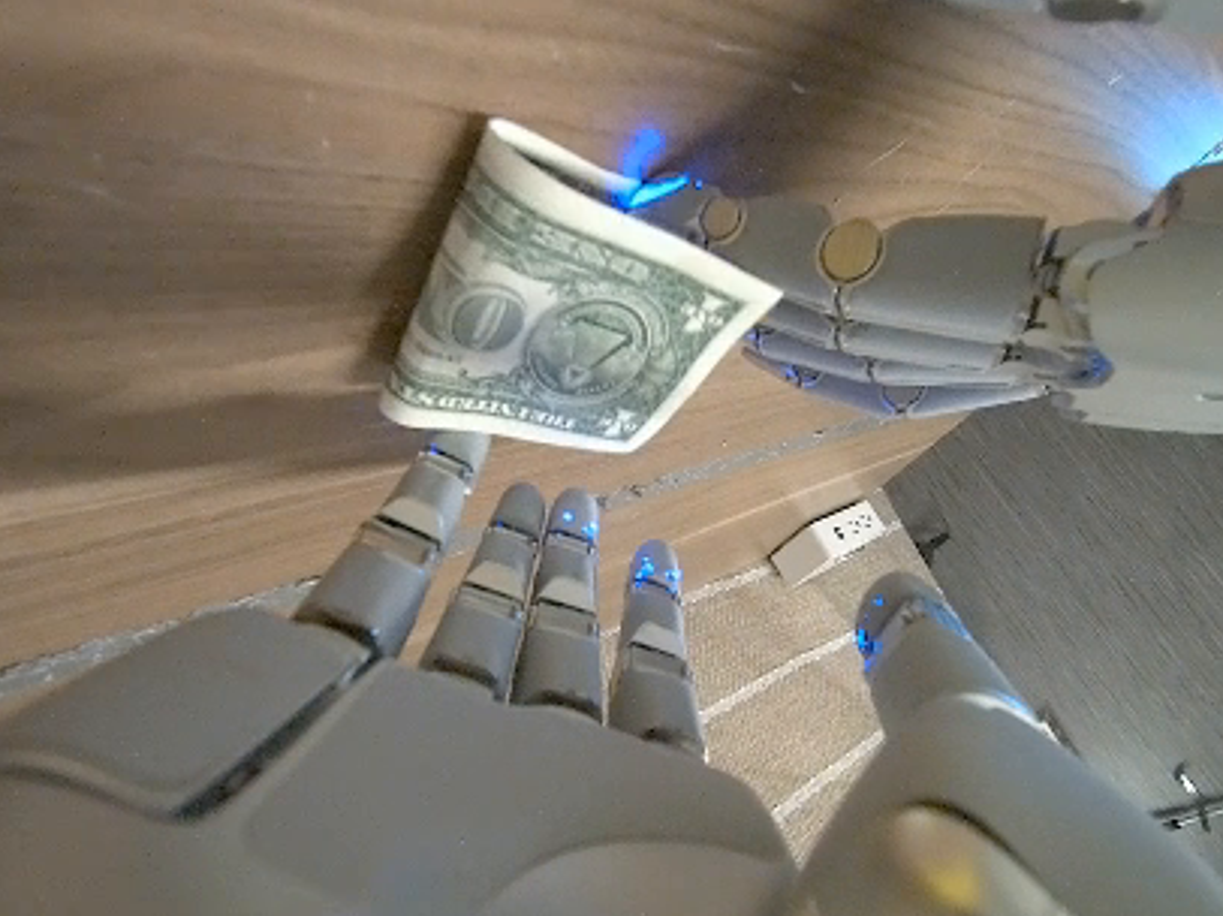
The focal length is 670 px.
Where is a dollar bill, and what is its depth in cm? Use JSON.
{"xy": [582, 314], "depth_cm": 14.6}
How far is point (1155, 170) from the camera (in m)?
0.373
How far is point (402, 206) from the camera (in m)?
0.129
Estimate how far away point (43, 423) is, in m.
0.125
